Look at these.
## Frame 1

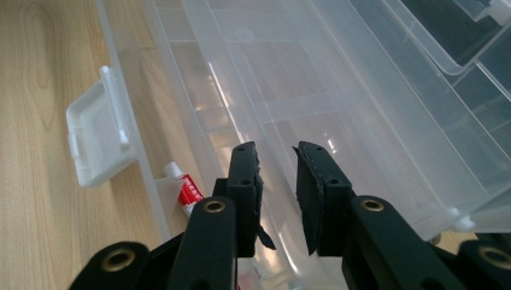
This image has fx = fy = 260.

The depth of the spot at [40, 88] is 253 millimeters.
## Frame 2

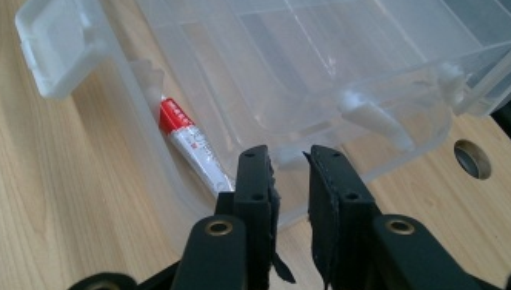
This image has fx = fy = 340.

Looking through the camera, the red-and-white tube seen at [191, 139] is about 244 millimeters away.
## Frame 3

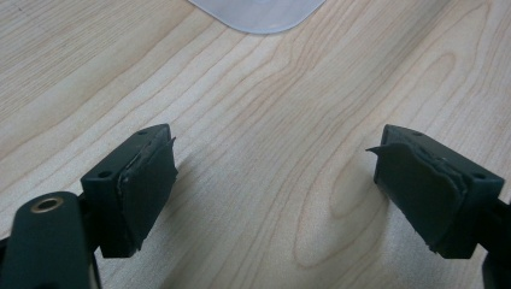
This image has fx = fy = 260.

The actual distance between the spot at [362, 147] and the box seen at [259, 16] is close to 87 millimeters.
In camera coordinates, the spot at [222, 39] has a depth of 132 millimeters.
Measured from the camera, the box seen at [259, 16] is 139 millimeters away.
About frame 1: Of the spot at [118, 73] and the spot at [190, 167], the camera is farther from the spot at [190, 167].
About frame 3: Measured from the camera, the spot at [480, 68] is 126 millimeters away.
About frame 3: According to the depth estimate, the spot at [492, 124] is 113 millimeters from the camera.
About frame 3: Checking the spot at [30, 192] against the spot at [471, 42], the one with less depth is the spot at [30, 192].
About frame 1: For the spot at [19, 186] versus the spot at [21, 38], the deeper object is the spot at [21, 38].
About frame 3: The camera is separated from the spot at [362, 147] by 108 millimeters.
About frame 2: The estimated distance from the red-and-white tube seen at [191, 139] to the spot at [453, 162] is 275 millimeters.
